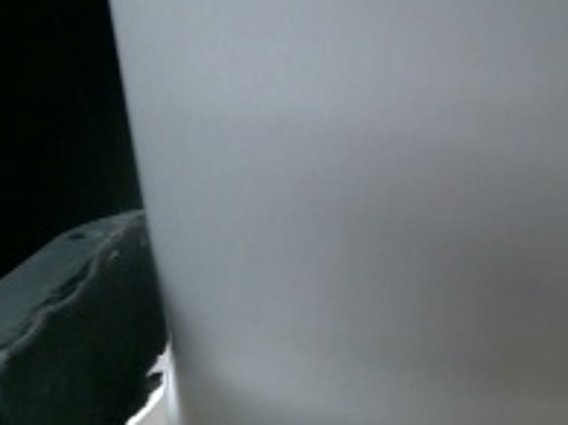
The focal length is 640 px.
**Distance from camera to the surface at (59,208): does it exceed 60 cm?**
Yes

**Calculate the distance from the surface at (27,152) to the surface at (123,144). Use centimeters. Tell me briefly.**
The distance from the surface at (27,152) to the surface at (123,144) is 21.7 cm.

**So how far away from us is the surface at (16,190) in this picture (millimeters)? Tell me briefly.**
The range from the camera to the surface at (16,190) is 1319 mm.

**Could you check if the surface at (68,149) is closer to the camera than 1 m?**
No

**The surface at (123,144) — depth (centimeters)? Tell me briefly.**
The surface at (123,144) is at a depth of 148.8 cm.

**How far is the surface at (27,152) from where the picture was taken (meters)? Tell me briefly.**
Seen from the camera, the surface at (27,152) lies at a depth of 1.324 m.

